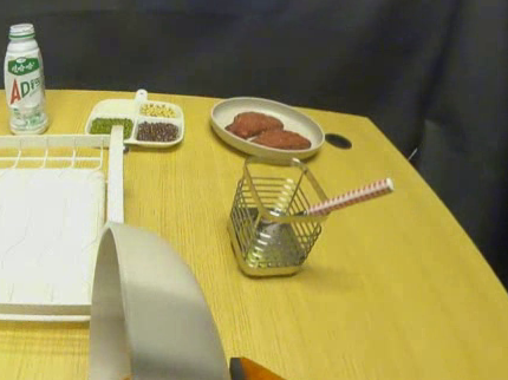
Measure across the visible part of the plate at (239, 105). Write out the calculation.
Actual size ~ 19.1 cm
Edge pixels: (211, 117), (323, 140)
Apparent size = sqrt((323 - 211)**2 + (140 - 117)**2) = 114 px
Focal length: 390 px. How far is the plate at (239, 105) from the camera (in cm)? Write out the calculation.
Depth = focal length * actual size / apparent size = 390 * 19.1 / 114 = 65.3 cm
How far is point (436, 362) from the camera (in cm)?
28.4
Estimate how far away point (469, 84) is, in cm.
78.5
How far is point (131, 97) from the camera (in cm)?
66.1
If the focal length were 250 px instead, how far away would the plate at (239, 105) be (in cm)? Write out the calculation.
Depth = focal length * actual size / apparent size = 250 * 19.1 / 114 = 41.9 cm
